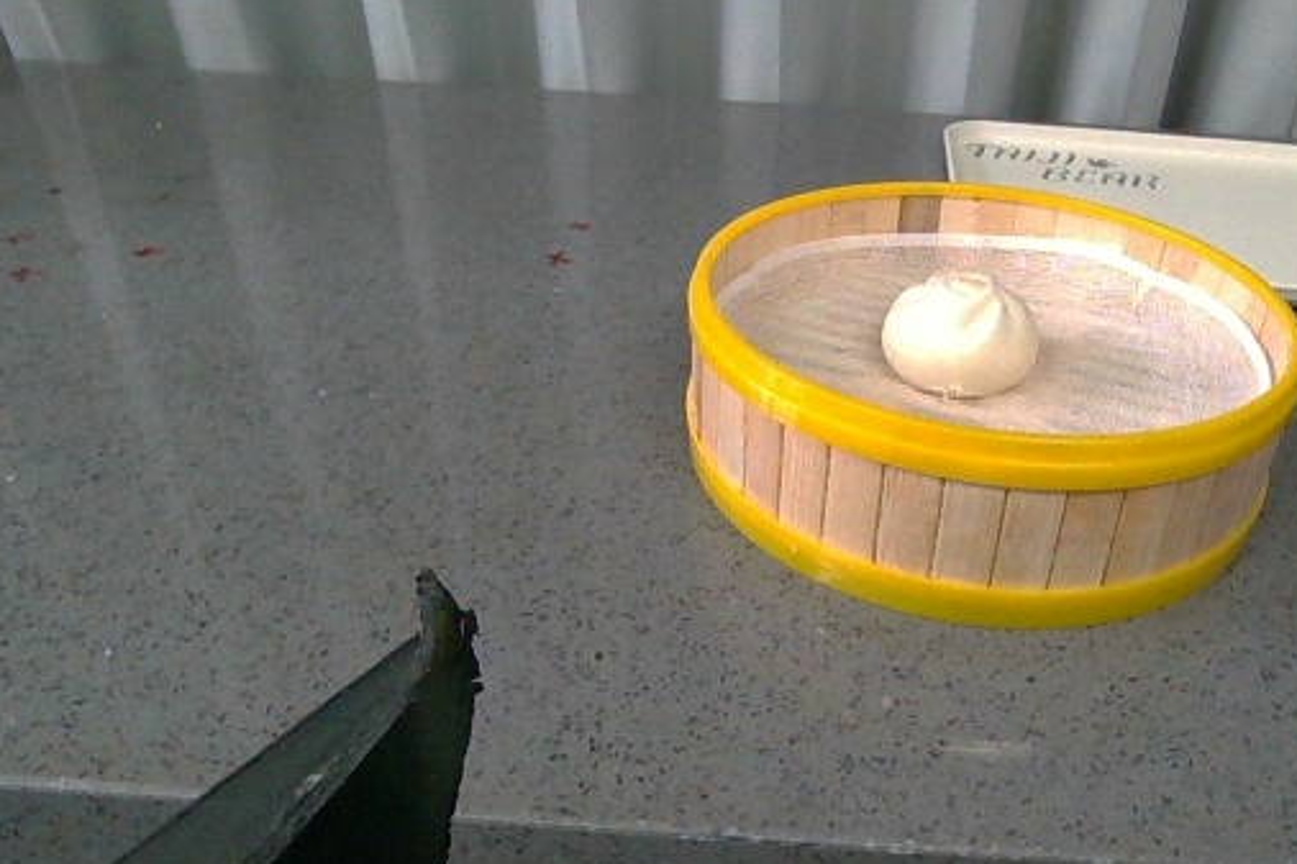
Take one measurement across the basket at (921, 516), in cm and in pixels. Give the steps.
Actual size: about 18.8 cm
Edge pixels: (690, 381), (1280, 430)
Size in the image = sqrt((1280 - 690)^2 + (430 - 381)^2) = 592 px
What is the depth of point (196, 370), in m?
0.421
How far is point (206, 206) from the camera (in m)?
0.577
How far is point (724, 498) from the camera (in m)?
0.347
